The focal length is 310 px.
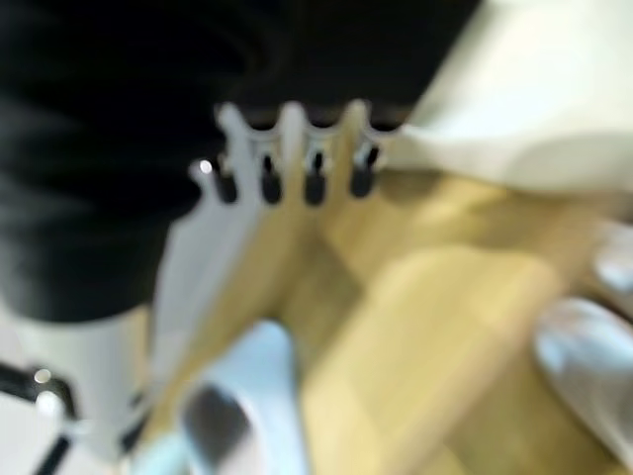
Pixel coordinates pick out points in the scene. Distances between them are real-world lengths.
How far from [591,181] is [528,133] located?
27mm

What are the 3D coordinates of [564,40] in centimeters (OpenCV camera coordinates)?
(9.7, -7.8, 11.3)

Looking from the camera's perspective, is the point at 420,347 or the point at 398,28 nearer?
the point at 398,28

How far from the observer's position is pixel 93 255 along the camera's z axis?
0.068 m

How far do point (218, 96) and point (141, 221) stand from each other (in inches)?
1.16

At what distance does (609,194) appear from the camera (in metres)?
0.109

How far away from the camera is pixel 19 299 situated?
0.234 ft

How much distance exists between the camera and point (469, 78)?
0.138m

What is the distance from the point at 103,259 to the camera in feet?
0.226

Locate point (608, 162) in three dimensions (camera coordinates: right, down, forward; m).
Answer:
(0.103, -0.030, 0.103)

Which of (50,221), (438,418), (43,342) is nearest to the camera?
(50,221)

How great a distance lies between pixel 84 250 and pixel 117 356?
42 millimetres

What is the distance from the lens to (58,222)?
6.0cm

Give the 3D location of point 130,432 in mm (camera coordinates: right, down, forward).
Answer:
(-66, 70, 121)

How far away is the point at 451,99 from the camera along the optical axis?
14.2 centimetres

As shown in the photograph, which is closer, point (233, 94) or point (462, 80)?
point (233, 94)

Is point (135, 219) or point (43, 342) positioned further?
point (43, 342)

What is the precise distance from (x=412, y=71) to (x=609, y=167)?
0.083m

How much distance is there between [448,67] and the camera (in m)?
0.143

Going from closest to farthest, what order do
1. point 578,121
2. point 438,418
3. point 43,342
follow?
point 43,342 → point 578,121 → point 438,418

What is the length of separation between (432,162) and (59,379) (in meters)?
0.175

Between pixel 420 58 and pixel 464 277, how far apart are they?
0.319 ft

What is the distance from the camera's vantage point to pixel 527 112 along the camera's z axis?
0.380 feet
